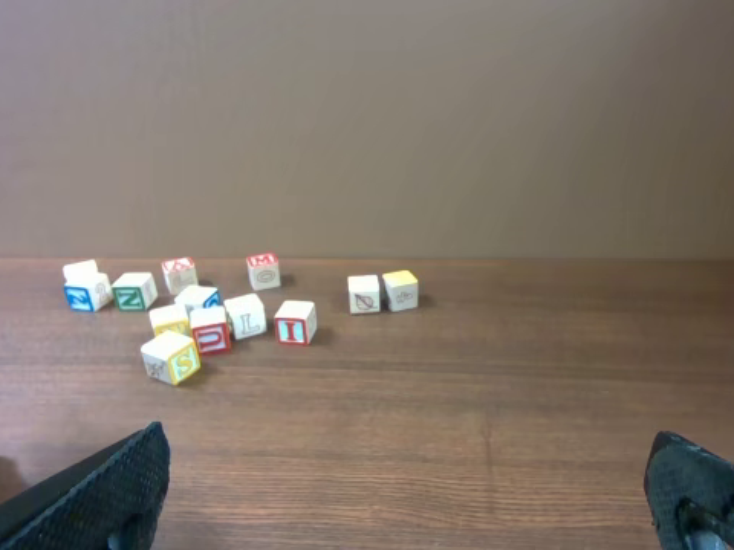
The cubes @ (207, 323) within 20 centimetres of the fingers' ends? no
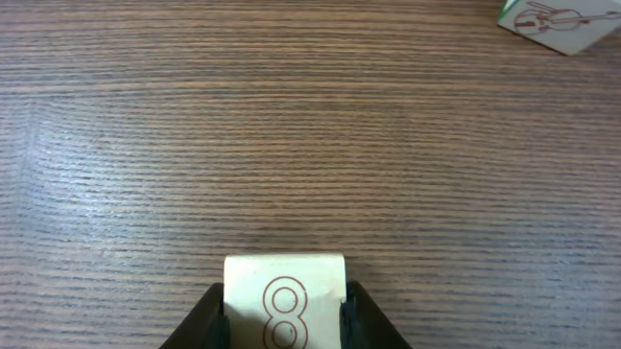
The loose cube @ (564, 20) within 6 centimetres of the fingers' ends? no
